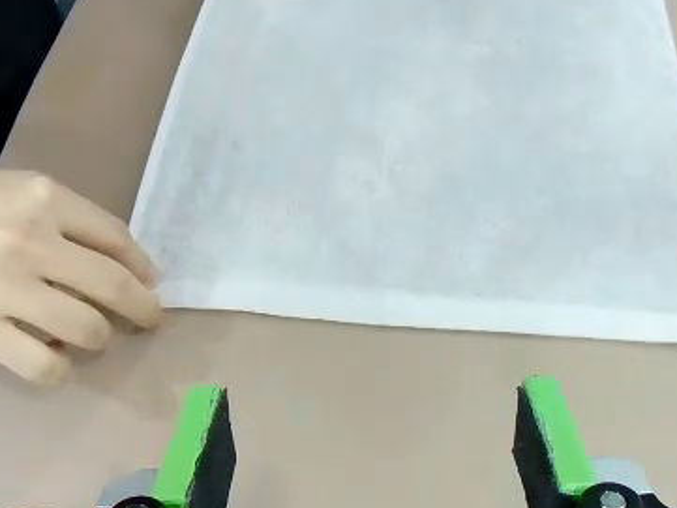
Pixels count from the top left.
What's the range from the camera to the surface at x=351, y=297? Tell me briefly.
In this image, the depth of the surface at x=351, y=297 is roughly 0.37 meters.
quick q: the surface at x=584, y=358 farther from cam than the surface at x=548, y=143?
No.
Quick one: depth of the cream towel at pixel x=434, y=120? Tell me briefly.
From the lens, the cream towel at pixel x=434, y=120 is about 0.42 meters away.
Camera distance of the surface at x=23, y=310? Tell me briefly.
The distance from the camera to the surface at x=23, y=310 is 0.29 meters.
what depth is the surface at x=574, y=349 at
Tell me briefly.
Relative to the camera, the surface at x=574, y=349 sits at a depth of 0.35 meters.
